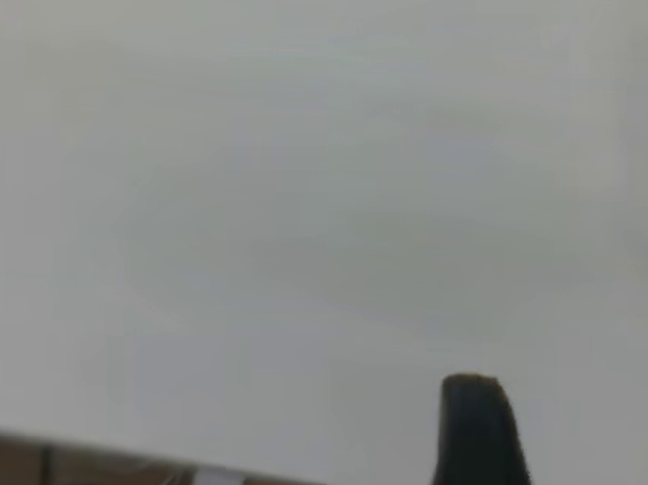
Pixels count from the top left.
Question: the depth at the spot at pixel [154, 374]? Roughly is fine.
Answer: approx. 47 centimeters

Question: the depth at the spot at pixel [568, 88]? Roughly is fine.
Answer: approx. 56 centimeters

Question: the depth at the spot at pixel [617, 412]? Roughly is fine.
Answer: approx. 48 centimeters

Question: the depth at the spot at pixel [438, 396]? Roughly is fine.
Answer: approx. 48 centimeters

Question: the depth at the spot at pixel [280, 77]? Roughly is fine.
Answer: approx. 55 centimeters

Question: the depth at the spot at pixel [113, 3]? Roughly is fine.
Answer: approx. 57 centimeters

